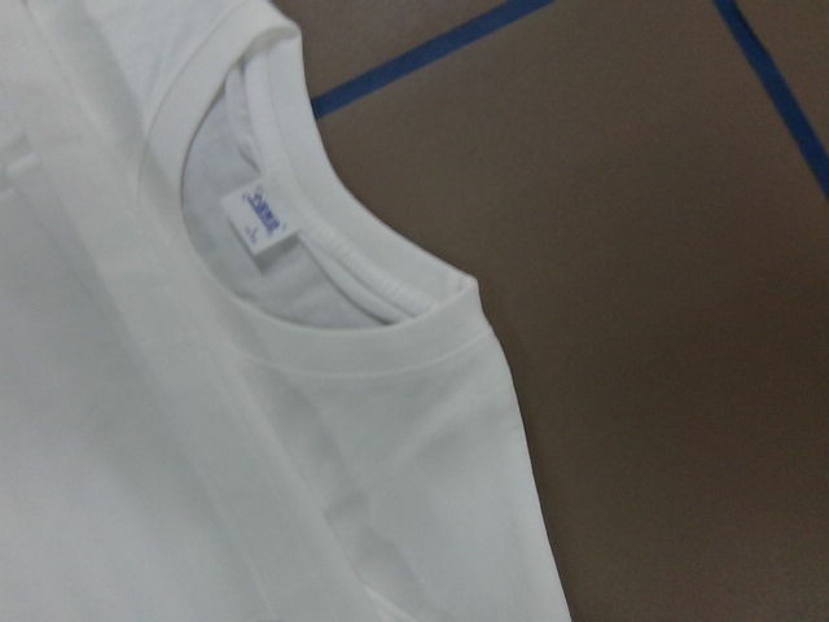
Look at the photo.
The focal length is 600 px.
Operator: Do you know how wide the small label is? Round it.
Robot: That'd be about 2 centimetres.
